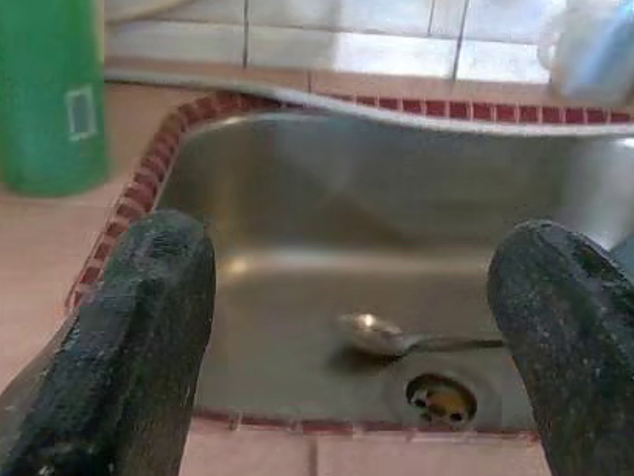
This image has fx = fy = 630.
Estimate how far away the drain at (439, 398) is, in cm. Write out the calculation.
True size ~ 5.0 cm
Endpoints: (406, 393), (475, 405)
Size in the image = sqrt((475 - 406)**2 + (405 - 393)**2) = 70 px
Depth = focal length * true size / size in the image = 630 * 5.0 / 70 = 45.0 cm
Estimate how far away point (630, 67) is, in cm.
51.3
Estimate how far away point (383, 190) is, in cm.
52.8
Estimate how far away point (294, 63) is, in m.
0.566
